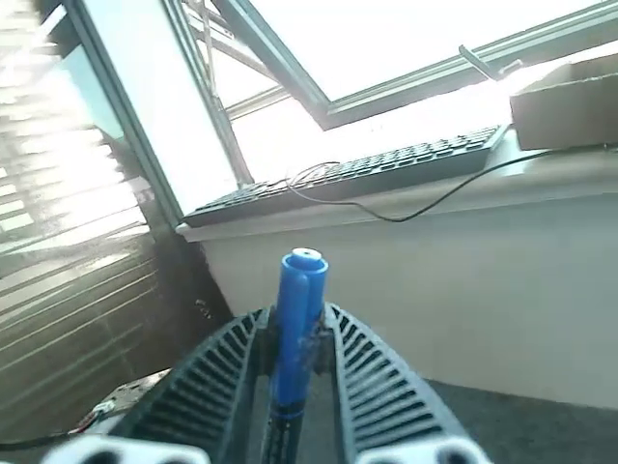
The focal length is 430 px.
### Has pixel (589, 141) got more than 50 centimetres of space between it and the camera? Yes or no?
no

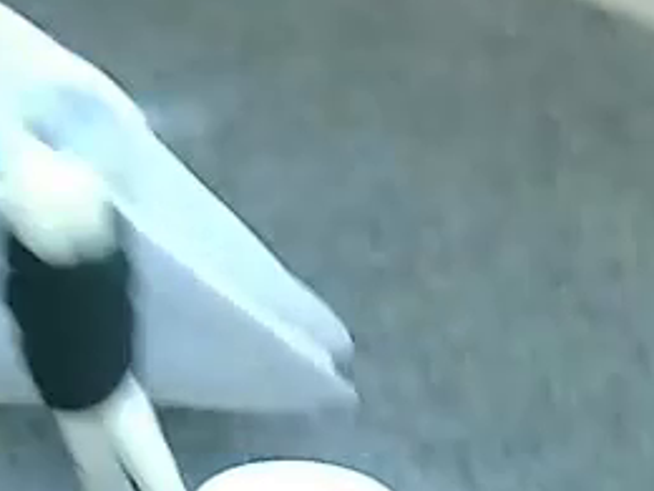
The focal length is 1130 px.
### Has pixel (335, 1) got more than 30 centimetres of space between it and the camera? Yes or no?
yes

